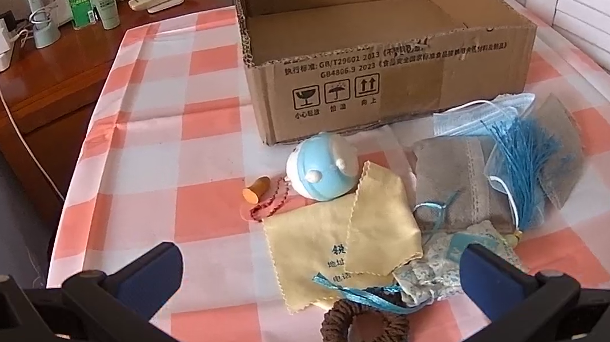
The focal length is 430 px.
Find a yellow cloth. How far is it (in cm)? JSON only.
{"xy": [356, 237], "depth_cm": 27.4}
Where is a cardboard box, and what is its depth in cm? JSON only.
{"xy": [417, 60], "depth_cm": 32.5}
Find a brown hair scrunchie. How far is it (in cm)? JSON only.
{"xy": [337, 320], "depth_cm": 21.3}
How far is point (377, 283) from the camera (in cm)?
24.5
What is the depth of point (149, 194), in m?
0.32
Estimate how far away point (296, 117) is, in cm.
33.1
